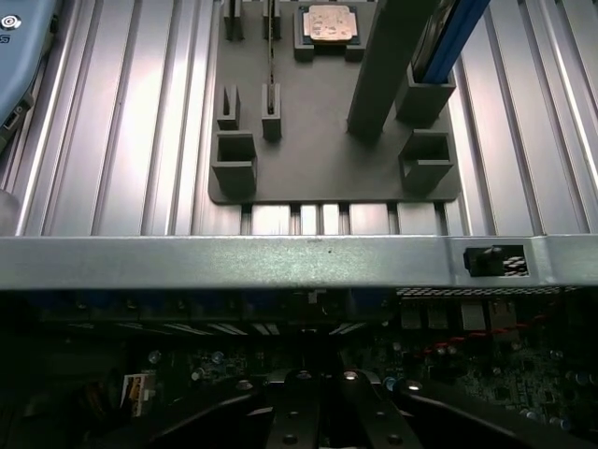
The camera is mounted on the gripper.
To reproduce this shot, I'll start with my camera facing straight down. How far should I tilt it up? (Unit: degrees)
20
